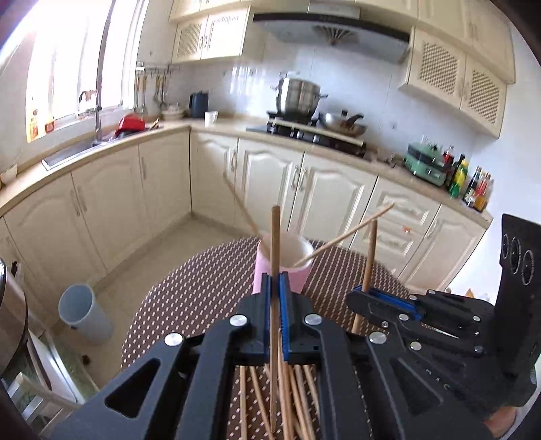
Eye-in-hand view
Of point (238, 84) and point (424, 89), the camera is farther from point (238, 84).
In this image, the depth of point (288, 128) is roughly 1.28 meters.
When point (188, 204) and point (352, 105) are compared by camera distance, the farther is point (188, 204).
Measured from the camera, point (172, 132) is 1.26 meters away.
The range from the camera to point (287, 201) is 1.34 meters.
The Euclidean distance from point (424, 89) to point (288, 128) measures 1.02 meters.
